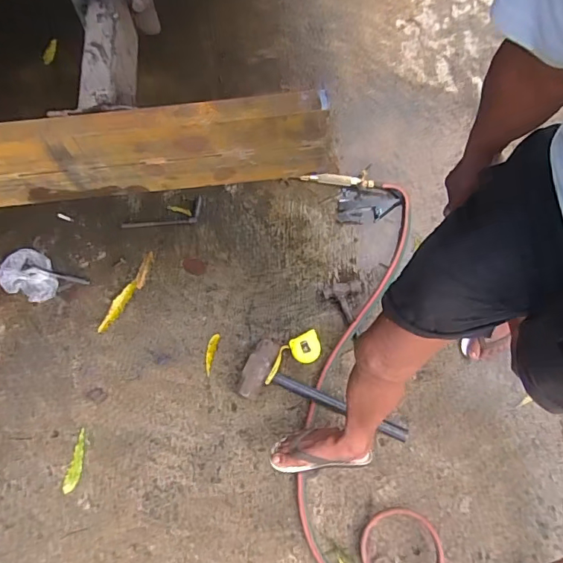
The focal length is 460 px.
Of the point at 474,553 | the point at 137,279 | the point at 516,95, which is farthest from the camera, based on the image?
the point at 137,279

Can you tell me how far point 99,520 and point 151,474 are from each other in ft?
0.54

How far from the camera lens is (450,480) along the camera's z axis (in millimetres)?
1112

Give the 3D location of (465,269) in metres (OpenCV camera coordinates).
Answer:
(0.237, -0.016, 0.587)

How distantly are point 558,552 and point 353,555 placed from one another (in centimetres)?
46.8

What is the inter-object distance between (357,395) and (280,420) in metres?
0.39

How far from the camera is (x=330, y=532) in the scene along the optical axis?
110.5 centimetres

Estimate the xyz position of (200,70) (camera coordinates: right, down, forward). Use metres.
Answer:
(-0.263, -0.687, 1.482)

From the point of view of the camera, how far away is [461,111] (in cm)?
139.6

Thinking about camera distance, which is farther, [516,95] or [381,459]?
[381,459]

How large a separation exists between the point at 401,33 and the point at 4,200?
4.329ft

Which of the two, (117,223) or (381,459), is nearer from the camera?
(381,459)

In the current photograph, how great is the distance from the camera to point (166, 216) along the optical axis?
134.5cm

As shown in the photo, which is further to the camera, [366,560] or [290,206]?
[290,206]

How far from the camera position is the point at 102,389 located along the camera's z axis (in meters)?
1.22

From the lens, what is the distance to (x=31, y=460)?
1.17m

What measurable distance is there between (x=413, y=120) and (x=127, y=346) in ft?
3.56

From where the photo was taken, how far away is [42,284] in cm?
127.4

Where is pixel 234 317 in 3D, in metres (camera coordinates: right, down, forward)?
(-0.129, 0.100, 1.261)

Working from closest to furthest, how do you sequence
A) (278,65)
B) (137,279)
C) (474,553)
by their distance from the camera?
(474,553), (137,279), (278,65)

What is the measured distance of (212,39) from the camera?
1.50 m

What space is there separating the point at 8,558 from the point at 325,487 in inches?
31.60

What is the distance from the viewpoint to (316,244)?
1.32 meters
